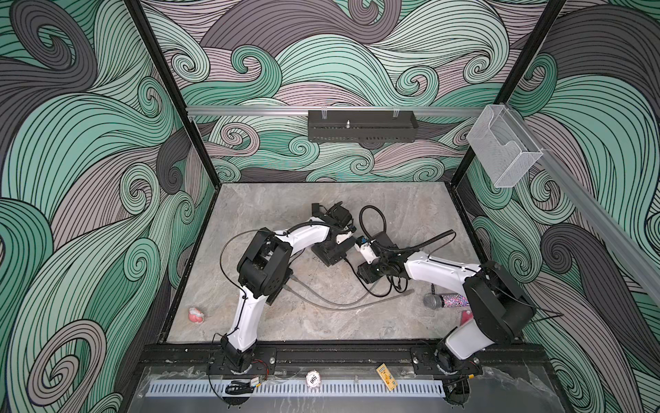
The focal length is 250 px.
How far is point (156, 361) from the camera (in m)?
0.754
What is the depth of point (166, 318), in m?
0.875
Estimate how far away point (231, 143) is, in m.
1.123
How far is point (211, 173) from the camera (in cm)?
121.2
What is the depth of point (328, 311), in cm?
84.7
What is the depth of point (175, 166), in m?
0.952
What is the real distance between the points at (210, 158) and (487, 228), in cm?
127.0
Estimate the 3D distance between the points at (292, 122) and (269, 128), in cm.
10.4
